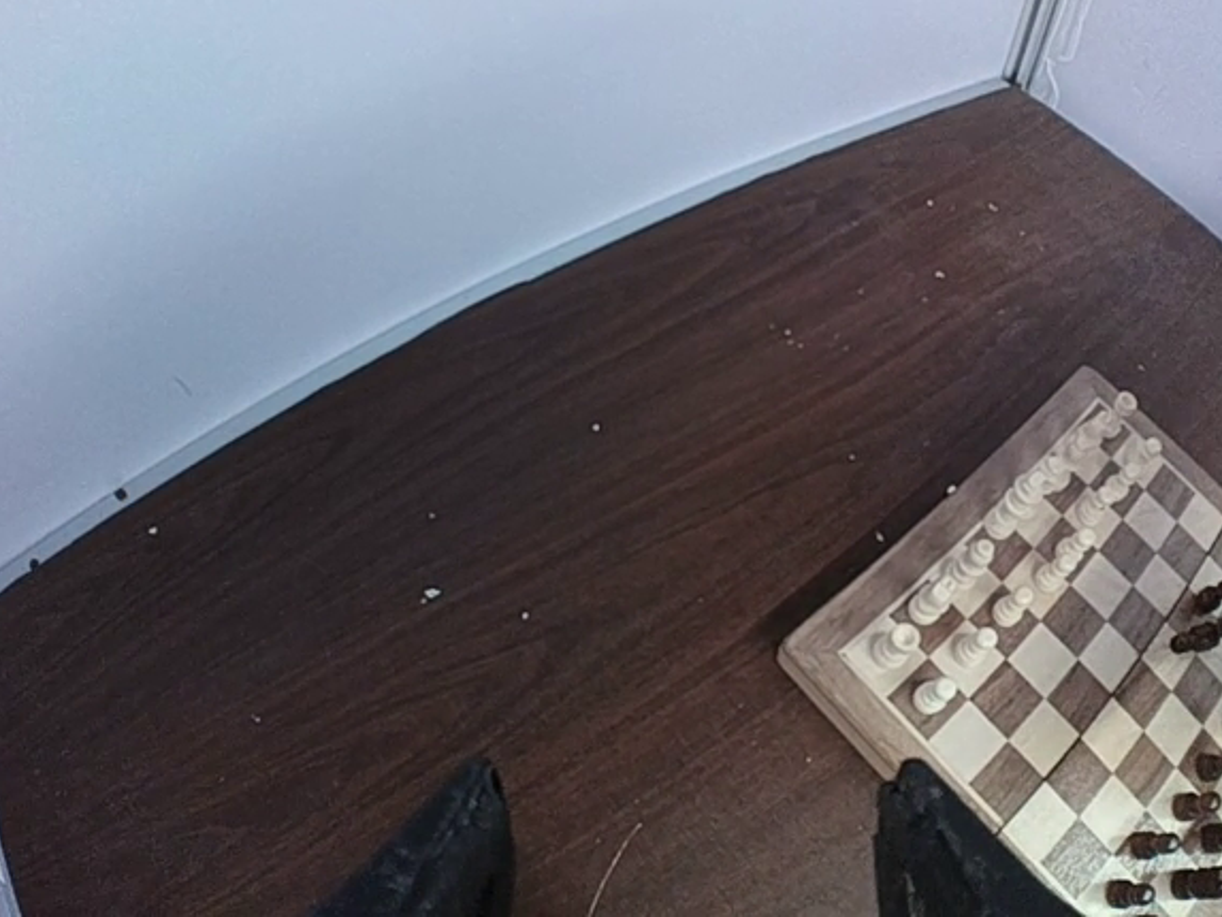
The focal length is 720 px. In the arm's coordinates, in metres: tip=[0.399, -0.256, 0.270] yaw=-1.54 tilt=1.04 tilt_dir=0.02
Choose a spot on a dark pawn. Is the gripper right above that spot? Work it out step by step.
Dark pawn: at (1210, 883)
Going straight down, the gripper lands at: (685, 850)
Error right in the image ≈ 0.249 m
Error up in the image ≈ -0.053 m
Image right, in the arm's axes = (cos(yaw), sin(yaw)) = (cos(-1.54), sin(-1.54)) = (0.031, -1.000)
Image up, in the arm's axes = (-sin(yaw), cos(yaw)) = (1.000, 0.031)
Move = error right × image right + error up × image up = 0.249 × (0.031, -1.000) + (-0.053) × (1.000, 0.031) = (-0.045, -0.251) m
New position = tip + move = (0.399, -0.256) + (-0.045, -0.251) = (0.354, -0.507) m
Distance to move = √((-0.045)² + (-0.251)²) = 0.255 m
Lined up (within 0.02 m)? 0.255 ≥ 0.02, so no
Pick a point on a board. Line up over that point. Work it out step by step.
Board: at (1073, 736)
Going straight down, the gripper lands at: (685, 850)
Error right in the image ≈ 0.196 m
Error up in the image ≈ 0.039 m
Image right, in the arm's axes = (cos(yaw), sin(yaw)) = (cos(-1.54), sin(-1.54)) = (0.031, -1.000)
Image up, in the arm's axes = (-sin(yaw), cos(yaw)) = (1.000, 0.031)
Move = error right × image right + error up × image up = 0.196 × (0.031, -1.000) + 0.039 × (1.000, 0.031) = (0.045, -0.195) m
New position = tip + move = (0.399, -0.256) + (0.045, -0.195) = (0.444, -0.451) m
Distance to move = √(0.045² + (-0.195)²) = 0.200 m
Already lined up (within 0.02 m)? 0.200 ≥ 0.02, so no
